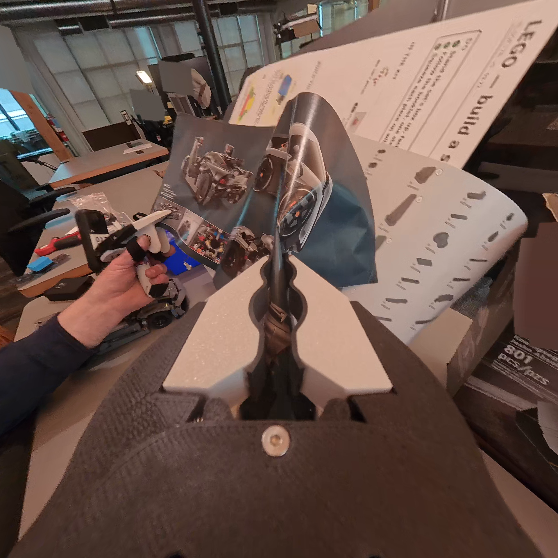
[request] Of the surface at (454, 328) and the stiff white printed sheet located at (392, 75), which has the smaller depth?
[reply] stiff white printed sheet located at (392, 75)
[request] depth from camera for the smooth tabletop located at (126, 193)
Use cm. Just the number.
[reply] 124.5
[request] Report the depth value at the bent white parts page located at (438, 241). Use cm. Just the number.
[reply] 17.2
[request] Which is nearer to the camera, would you say: the surface at (324, 138) or the surface at (72, 430)?
[reply] surface at (324, 138)
[request] From the camera, how far is the partly built grey lego car located at (157, 314)? Use cm. Just the number.
[reply] 48.6
